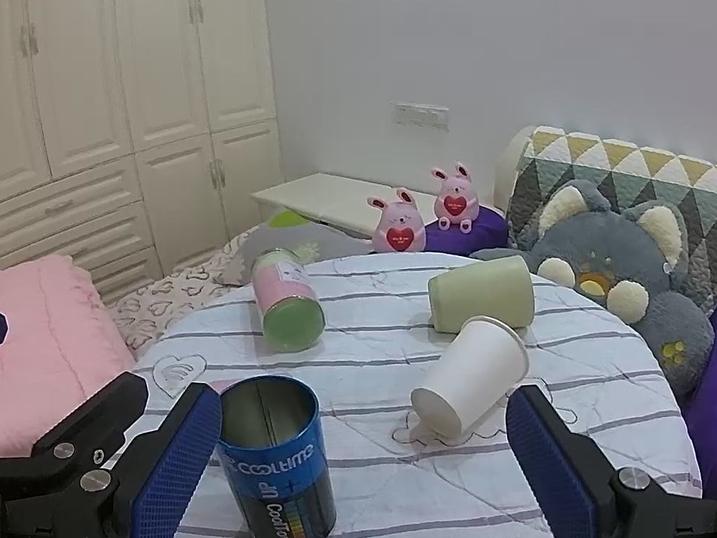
the pale green cup at 481,293 or the white paper cup at 470,384 nearer to camera
1) the white paper cup
2) the pale green cup
1
The white paper cup at 470,384 — real length?
1) 10.4 cm
2) 35.2 cm
3) 19.2 cm
4) 5.7 cm
1
What distance is the grey plush cat from the camera at?
1) 44.6 cm
2) 153.1 cm
3) 24.1 cm
4) 82.6 cm
4
Quick check: how far is the pale green cup at 481,293 from the grey plush cat at 621,271?
1) 189.1 cm
2) 104.9 cm
3) 58.1 cm
4) 32.2 cm
3
